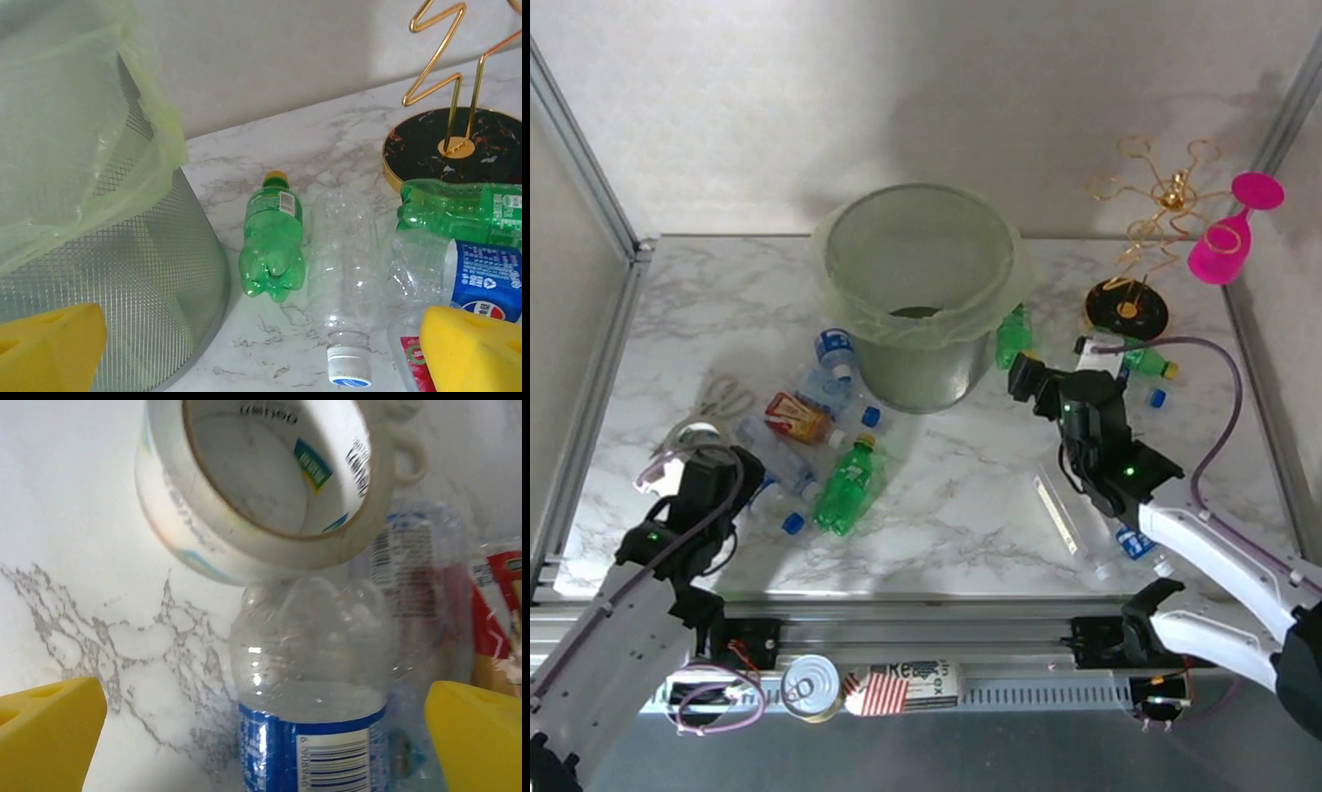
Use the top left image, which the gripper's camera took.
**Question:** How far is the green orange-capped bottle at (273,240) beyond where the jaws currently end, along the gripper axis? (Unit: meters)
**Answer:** 0.184 m

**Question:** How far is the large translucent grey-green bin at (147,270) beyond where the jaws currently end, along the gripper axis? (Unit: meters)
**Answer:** 0.108 m

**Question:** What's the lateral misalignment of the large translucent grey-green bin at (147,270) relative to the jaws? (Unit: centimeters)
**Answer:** 7.9 cm left

